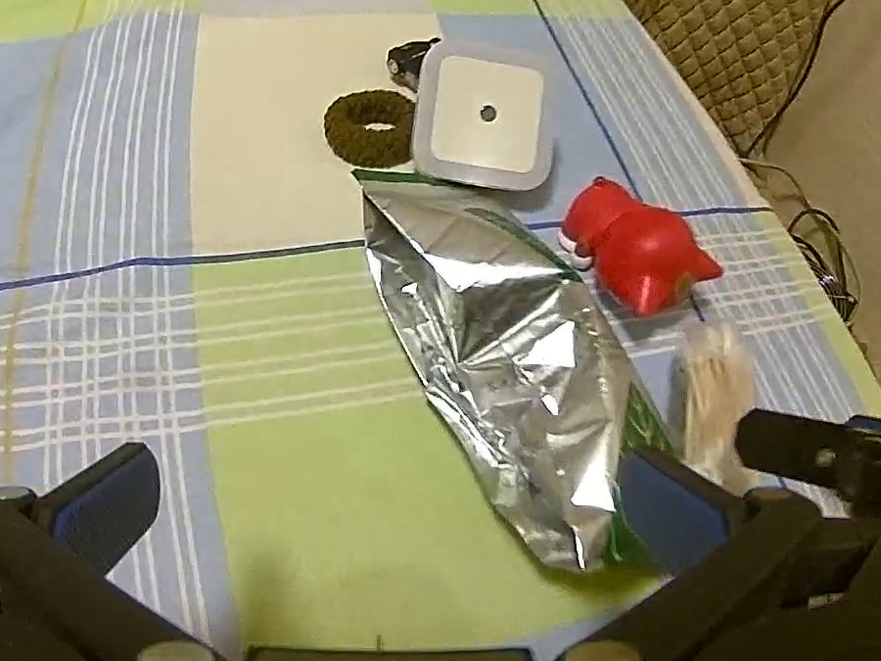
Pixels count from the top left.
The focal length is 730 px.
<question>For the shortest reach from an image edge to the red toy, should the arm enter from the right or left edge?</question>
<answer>right</answer>
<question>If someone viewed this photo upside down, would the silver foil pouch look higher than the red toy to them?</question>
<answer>yes</answer>
